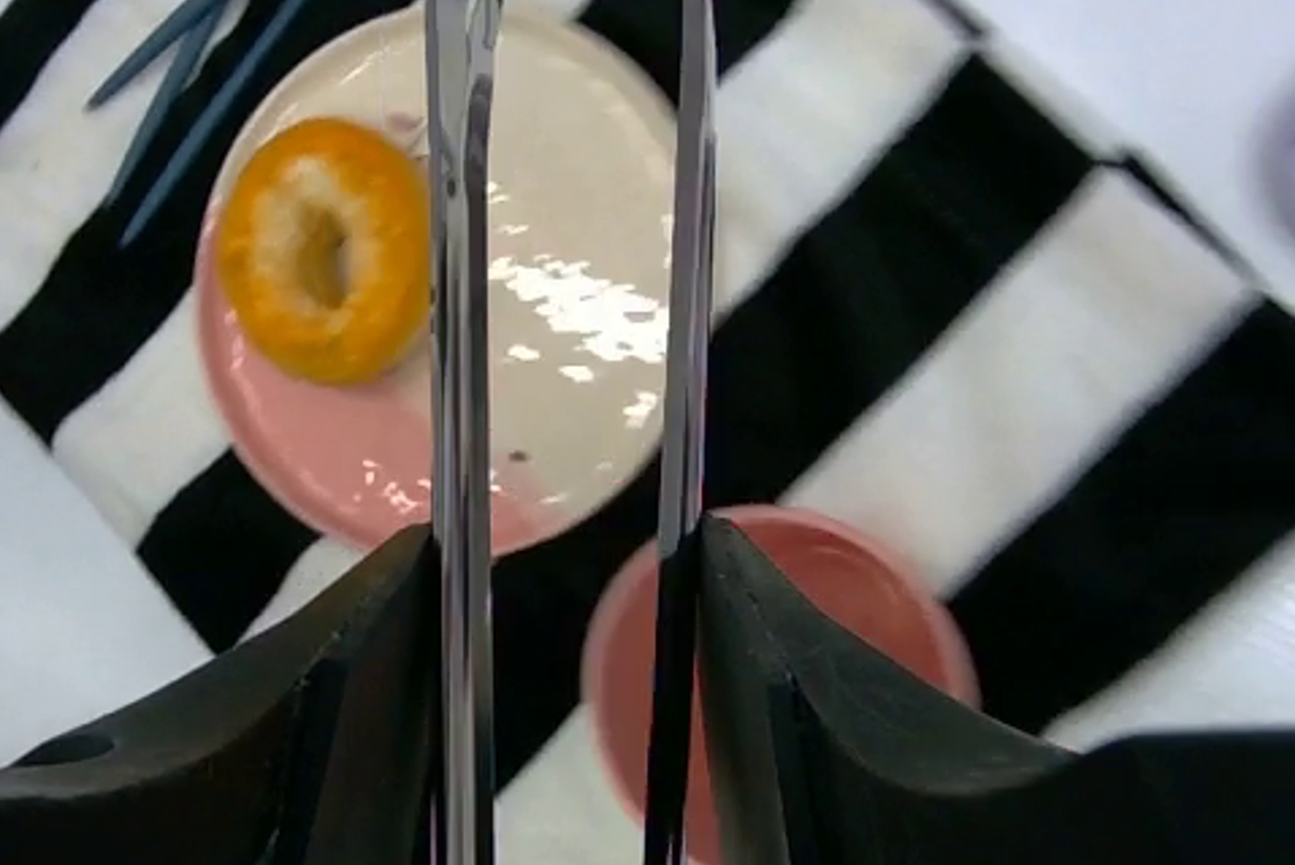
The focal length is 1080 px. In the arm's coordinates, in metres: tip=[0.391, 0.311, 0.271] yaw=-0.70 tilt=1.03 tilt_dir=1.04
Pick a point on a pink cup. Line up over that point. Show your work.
Pink cup: pixel (833, 562)
Going straight down, the gripper lands at: (775, 548)
Gap right in the image ≈ 0.027 m
Gap up in the image ≈ -0.003 m
Image right, in the arm's axes = (cos(yaw), sin(yaw)) = (cos(-0.70), sin(-0.70)) = (0.765, -0.644)
Image up, in the arm's axes = (-sin(yaw), cos(yaw)) = (0.644, 0.765)
Move = gap right · image right + gap up · image up = 0.027 · (0.765, -0.644) + (-0.003) · (0.644, 0.765) = (0.019, -0.020) m
New position = tip + move = (0.391, 0.311) + (0.019, -0.020) = (0.410, 0.291) m
Length of the move = √(0.019² + (-0.020)²) = 0.028 m
Lined up before moving (within 0.02 m)? 0.028 ≥ 0.02, so no
